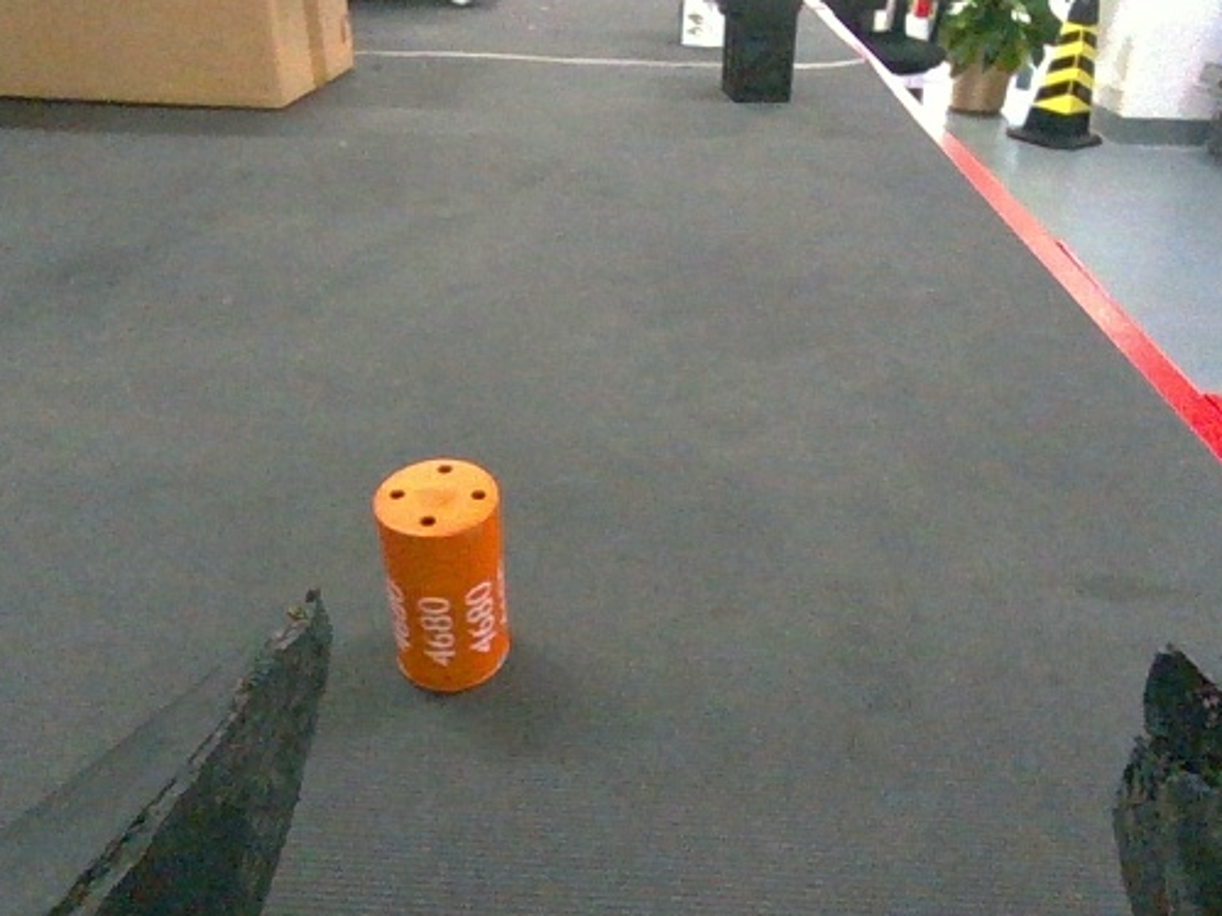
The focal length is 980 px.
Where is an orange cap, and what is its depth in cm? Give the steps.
Location: (439, 571)
Edge pixels: (433, 458), (450, 690)
Span in the image = sqrt((450 - 433)**2 + (690 - 458)**2) = 233 px
Actual span ~ 9.1 cm
Distance from the camera = focal length * actual span / span in the image = 980 * 9.1 / 233 = 38.3 cm
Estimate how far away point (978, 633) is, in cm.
41.9
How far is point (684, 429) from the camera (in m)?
0.56
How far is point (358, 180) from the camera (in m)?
0.94
